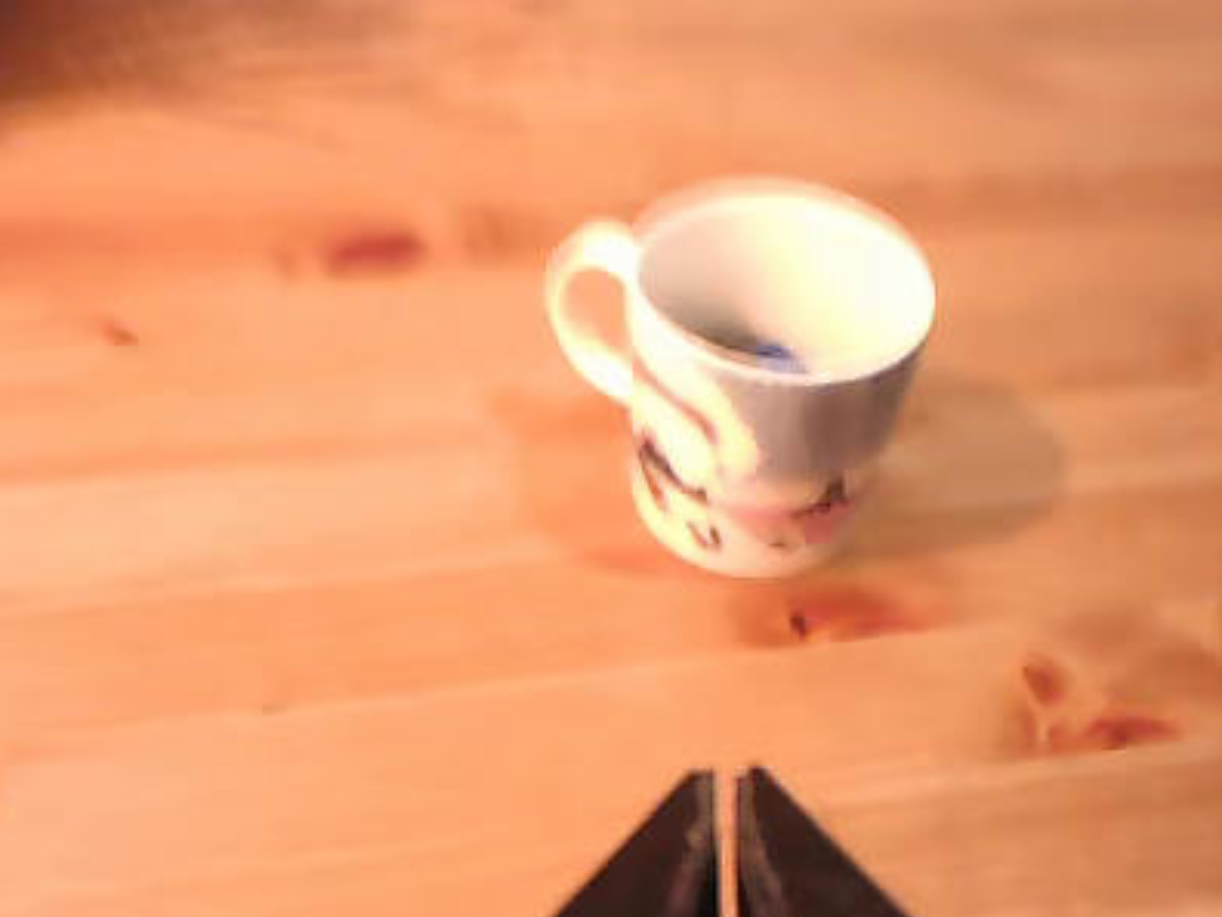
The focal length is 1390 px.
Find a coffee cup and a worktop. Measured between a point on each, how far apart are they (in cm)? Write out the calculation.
Coffee cup: at (754, 372), depth ≈ 34.4 cm
Worktop: at (226, 649), depth ≈ 37.1 cm
Offset in the image plane ≈ 15.6 cm
Depth offset = 37.1 − 34.4 = 2.7 cm
Straight-line distance = √(offset in the image plane² + depth offset²) = √(15.6² + 2.7²) = 15.8 cm
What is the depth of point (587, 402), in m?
0.453
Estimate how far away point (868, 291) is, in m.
0.394
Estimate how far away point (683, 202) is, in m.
0.541
